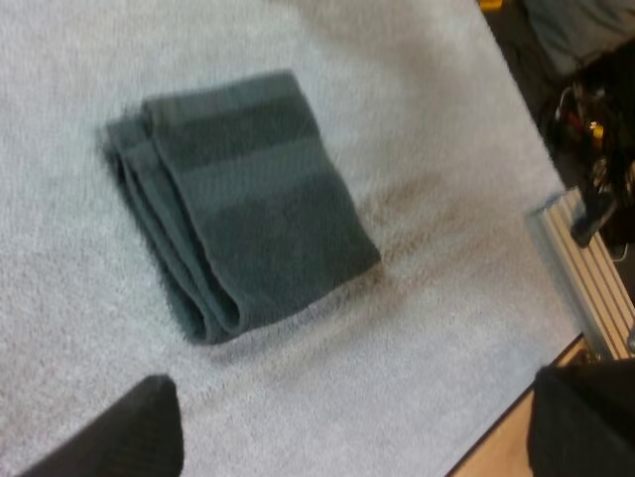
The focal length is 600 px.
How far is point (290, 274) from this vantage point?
377mm

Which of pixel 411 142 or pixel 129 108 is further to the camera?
pixel 411 142

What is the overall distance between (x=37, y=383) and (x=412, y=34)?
1.378 feet

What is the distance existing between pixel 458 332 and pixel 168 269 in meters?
0.24

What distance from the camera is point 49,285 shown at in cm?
31.3

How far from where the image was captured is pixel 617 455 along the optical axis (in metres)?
0.08

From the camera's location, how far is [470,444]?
460 mm

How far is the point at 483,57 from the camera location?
0.60 meters

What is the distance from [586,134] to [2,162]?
146.8 centimetres

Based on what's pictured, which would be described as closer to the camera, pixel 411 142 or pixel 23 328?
pixel 23 328

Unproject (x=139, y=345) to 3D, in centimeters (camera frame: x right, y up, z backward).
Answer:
(-10.4, -5.2, -33.2)

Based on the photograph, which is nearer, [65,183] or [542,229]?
[65,183]

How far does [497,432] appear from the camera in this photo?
48.1cm

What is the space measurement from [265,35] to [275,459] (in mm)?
294

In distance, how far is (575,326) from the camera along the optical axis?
58.0 cm

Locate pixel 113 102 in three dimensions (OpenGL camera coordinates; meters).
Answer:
(-0.128, 0.087, -0.361)

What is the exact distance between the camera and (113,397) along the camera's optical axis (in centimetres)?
31.7

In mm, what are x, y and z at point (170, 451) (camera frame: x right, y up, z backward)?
(-25, -32, -96)

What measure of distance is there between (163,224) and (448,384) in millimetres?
247

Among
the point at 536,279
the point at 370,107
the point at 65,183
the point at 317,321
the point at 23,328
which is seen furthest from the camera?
the point at 536,279

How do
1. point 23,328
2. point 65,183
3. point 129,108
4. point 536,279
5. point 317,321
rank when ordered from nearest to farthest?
point 23,328
point 65,183
point 129,108
point 317,321
point 536,279

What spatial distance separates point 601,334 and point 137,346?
43.4cm

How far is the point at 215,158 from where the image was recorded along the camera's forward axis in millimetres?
382
